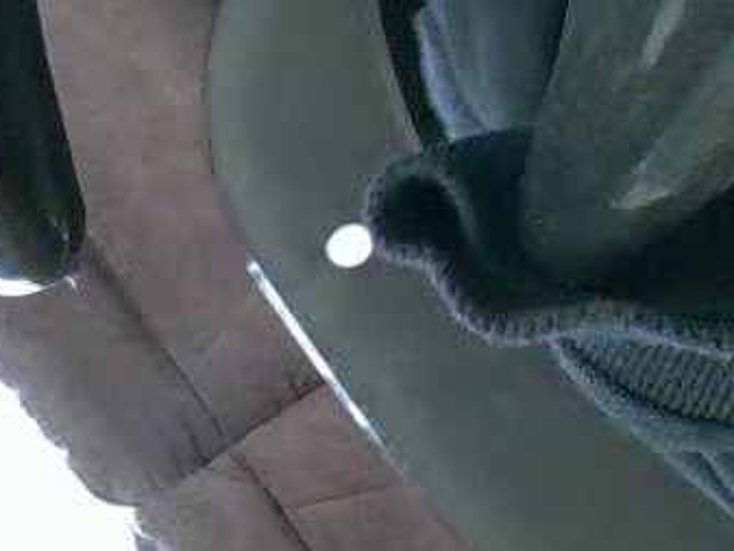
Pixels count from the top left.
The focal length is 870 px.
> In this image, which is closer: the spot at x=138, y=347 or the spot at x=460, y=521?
The spot at x=460, y=521
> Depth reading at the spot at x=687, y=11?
6.5 cm
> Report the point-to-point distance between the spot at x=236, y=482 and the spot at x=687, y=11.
92.1 cm
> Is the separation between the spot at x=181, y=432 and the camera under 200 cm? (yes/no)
Yes
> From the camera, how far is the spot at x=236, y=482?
93.6 cm
